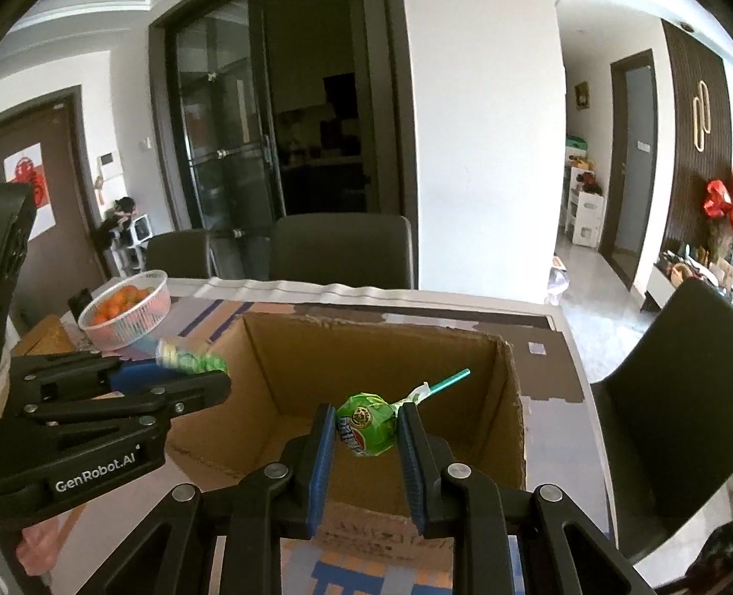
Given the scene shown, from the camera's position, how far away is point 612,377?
1.796 ft

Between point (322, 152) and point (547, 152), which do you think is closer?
point (547, 152)

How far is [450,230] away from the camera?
4.097 ft

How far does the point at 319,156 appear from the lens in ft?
5.046

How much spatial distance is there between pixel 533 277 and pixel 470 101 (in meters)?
0.784

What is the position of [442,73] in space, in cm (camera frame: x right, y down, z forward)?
(28.3, -85.8, 92.8)

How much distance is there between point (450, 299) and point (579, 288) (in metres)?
2.073

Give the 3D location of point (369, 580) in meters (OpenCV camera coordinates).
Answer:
(0.003, 0.230, 0.176)

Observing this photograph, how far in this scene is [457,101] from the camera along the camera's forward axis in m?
0.974

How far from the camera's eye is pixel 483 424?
243 millimetres

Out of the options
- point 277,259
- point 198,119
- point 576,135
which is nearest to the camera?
point 277,259

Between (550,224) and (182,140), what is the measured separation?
202.9cm

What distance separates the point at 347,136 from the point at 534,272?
1109mm

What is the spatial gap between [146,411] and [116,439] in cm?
2.6

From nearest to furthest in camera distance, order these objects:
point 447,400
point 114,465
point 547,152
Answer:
1. point 114,465
2. point 447,400
3. point 547,152

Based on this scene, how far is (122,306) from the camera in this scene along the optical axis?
521 mm

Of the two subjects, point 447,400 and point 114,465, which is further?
point 447,400

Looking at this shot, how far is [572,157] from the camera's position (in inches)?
111.03

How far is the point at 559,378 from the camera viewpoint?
358mm

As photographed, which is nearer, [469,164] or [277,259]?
[277,259]

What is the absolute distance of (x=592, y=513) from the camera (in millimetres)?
187

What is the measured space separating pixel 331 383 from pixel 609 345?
1.873 meters

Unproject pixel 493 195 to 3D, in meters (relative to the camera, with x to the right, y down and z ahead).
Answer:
(0.500, -0.414, 1.123)
